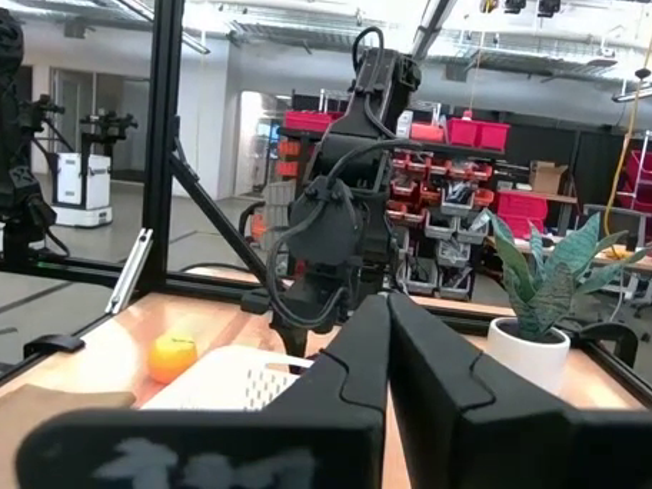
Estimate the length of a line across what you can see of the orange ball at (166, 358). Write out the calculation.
Actual span ≈ 5.5 cm
Edges: (149, 373), (190, 338)
Span in the image = √((190 − 149)² + (373 − 338)²) = 54 px
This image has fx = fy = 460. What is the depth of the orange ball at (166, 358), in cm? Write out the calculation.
Distance from the camera = focal length × actual span / span in the image = 460 × 5.5 / 54 = 46.9 cm
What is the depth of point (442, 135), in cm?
232.2
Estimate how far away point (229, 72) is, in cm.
502.2
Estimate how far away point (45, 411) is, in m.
0.405
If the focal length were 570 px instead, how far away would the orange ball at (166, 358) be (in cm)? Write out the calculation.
Distance from the camera = focal length × actual span / span in the image = 570 × 5.5 / 54 = 58.1 cm
